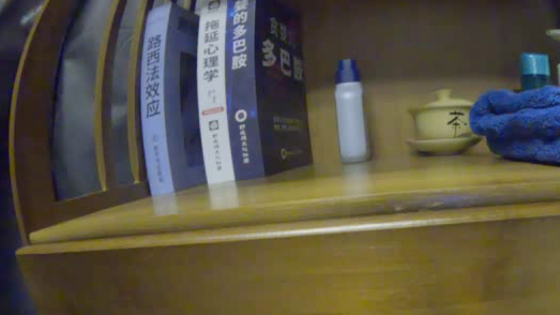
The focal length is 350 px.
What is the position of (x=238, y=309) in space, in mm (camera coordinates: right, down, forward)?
(-22, 72, 139)

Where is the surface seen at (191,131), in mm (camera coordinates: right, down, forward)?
(-104, -38, 397)

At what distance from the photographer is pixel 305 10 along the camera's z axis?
0.519m

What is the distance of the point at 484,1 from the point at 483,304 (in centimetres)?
52.5

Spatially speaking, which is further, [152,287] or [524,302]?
[152,287]

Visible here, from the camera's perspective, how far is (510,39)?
41.8 centimetres

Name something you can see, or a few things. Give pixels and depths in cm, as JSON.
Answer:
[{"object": "wooden countertop", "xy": [367, 196], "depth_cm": 13.7}, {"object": "teal-capped container", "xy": [534, 70], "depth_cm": 33.2}, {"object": "pale lidded teacup", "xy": [444, 121], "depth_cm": 34.1}, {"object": "small white bottle", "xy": [351, 110], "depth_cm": 39.2}]

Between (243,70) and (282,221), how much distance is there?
26.3cm

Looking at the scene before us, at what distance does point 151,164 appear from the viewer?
369 millimetres

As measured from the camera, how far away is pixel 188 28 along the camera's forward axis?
0.397 metres

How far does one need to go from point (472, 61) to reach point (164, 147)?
418 millimetres

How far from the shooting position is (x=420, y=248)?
115 mm

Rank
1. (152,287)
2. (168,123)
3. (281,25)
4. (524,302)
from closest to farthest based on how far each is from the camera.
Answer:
(524,302)
(152,287)
(168,123)
(281,25)

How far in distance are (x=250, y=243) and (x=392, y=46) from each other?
17.25 inches

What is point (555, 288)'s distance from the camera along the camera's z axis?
9.3 centimetres

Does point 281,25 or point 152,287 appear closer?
point 152,287

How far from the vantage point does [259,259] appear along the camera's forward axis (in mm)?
136

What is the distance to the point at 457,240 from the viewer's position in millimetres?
109
